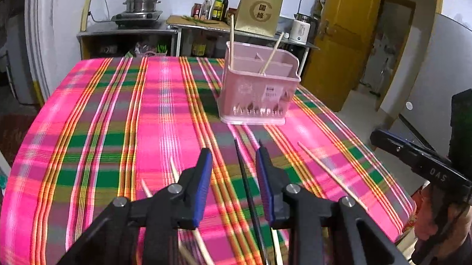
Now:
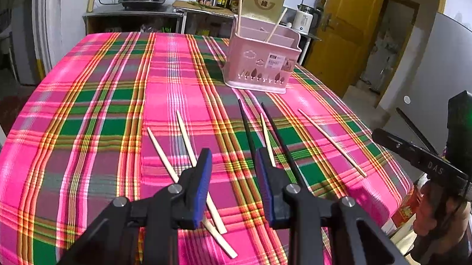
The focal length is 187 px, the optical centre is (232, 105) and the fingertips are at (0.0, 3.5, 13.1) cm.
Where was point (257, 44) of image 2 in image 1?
[252, 78]
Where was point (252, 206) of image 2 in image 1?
[248, 256]
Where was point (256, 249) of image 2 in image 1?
out of view
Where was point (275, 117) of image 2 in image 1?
[273, 156]
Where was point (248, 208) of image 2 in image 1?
[245, 258]
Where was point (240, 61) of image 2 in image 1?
[235, 96]
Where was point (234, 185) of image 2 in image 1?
[231, 239]
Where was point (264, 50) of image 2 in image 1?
[260, 83]
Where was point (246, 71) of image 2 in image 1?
[242, 106]
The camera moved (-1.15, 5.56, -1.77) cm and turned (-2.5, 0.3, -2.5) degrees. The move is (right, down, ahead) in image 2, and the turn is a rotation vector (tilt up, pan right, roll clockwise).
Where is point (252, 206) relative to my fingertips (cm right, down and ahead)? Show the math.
Match in image 1: (248, 256)
Lens distortion: too large to triangulate
Depth ~ 18.5 cm
Right of the camera ~ 2.2 cm
Down from the camera ~ 11.3 cm
Offset = (right, down, depth) - fingertips = (2.2, 11.3, 18.5) - (0.0, 3.5, 13.1) = (2.2, 7.8, 5.4) cm
Between the fingers? no
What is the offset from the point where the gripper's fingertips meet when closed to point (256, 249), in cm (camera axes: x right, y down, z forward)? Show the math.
Match in image 1: out of view, so can't triangulate
Depth ~ 14.2 cm
Right of the camera ~ 2.4 cm
Down from the camera ~ 14.3 cm
Offset = (right, down, depth) - fingertips = (2.4, 14.3, 14.2) - (0.0, 3.5, 13.1) = (2.4, 10.8, 1.1) cm
Between the fingers? no
